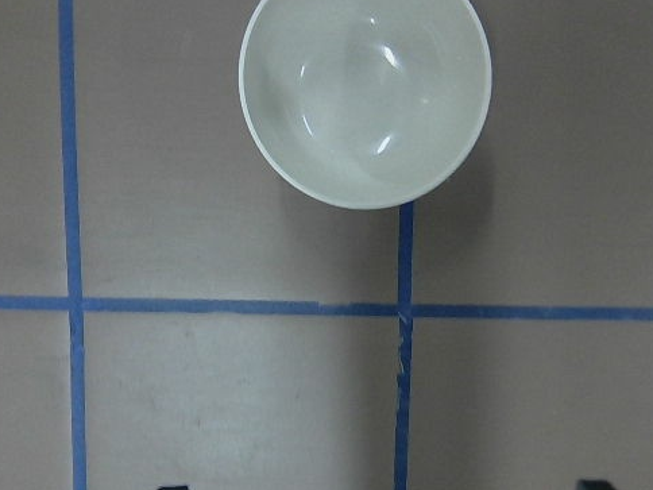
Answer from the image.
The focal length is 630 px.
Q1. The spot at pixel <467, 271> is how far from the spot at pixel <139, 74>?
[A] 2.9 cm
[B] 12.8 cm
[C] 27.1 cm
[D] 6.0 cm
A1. [C]

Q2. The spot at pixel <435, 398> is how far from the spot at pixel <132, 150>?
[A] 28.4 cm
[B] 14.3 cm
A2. [A]

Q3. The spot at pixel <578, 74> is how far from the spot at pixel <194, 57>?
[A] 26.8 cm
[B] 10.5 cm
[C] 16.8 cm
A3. [A]

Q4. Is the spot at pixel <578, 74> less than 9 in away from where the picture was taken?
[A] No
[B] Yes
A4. [A]

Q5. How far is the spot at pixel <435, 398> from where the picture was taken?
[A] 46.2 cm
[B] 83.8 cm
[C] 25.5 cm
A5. [A]

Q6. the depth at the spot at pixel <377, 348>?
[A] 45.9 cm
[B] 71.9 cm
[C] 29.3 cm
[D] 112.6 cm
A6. [A]

